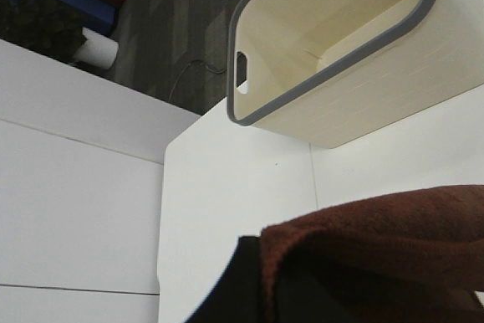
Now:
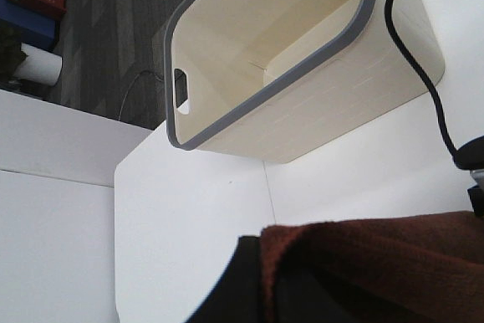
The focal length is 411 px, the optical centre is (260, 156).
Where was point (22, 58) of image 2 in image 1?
[82, 42]
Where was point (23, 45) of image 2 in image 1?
[84, 29]
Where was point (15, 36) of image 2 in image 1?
[78, 20]
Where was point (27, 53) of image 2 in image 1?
[87, 36]
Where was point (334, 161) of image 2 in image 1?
[381, 148]
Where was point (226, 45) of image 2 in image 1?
[286, 32]
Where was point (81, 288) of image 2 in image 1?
[128, 252]
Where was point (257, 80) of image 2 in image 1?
[311, 68]
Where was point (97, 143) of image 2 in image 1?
[151, 122]
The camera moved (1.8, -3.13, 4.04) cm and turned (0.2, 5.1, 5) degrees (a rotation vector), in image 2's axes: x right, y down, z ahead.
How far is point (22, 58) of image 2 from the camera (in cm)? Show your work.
Same point in image 1: (82, 42)
Lens distortion: small
Corrected for the turn = (82, 42) rotated by (-0.2, -5.1, -5) degrees = (27, 57)
Shift in x = 27 - 22 = 5 px, too small to triangulate
Depth by eye: about 383.6 cm
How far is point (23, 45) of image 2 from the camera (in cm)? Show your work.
Same point in image 1: (84, 29)
Lens distortion: small
Corrected for the turn = (84, 29) rotated by (-0.2, -5.1, -5) degrees = (28, 43)
Shift in x = 28 - 23 = 5 px, too small to triangulate
Depth by eye: about 396.7 cm
